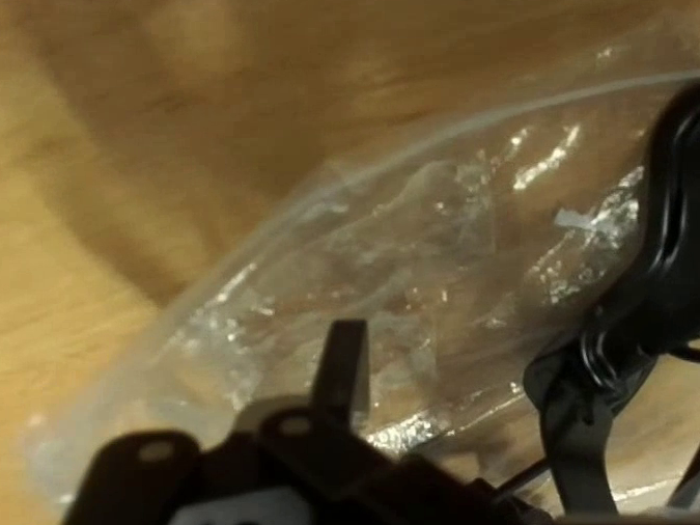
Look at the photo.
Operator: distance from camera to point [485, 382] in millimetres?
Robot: Looks like 222 mm.
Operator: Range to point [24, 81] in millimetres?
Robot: Roughly 148 mm from the viewpoint.
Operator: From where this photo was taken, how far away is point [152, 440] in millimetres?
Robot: Depth: 109 mm.
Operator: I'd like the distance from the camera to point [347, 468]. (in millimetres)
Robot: 102 mm or so.
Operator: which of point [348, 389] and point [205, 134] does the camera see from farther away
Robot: I'd go with point [205, 134].
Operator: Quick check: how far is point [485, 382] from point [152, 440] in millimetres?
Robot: ~131 mm
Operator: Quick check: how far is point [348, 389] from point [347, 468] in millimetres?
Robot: 26 mm
